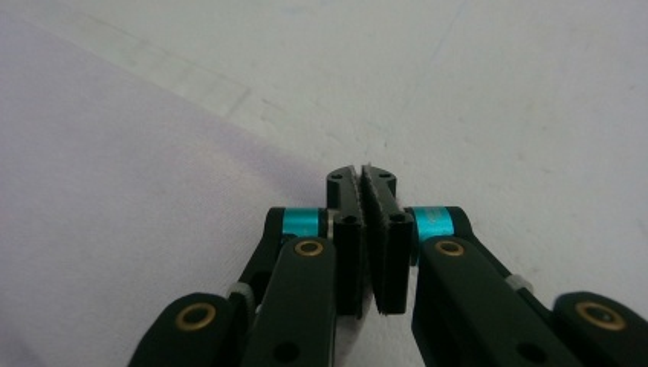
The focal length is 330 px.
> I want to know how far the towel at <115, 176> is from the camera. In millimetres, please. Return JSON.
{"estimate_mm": 154}
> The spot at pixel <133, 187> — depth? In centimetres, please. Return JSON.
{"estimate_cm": 15.1}
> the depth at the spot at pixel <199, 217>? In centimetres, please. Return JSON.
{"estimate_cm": 14.3}
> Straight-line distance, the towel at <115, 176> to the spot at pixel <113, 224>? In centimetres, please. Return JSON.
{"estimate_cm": 2.4}
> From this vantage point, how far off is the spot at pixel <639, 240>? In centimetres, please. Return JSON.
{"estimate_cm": 13.1}
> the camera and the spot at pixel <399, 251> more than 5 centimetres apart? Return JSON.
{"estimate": true}
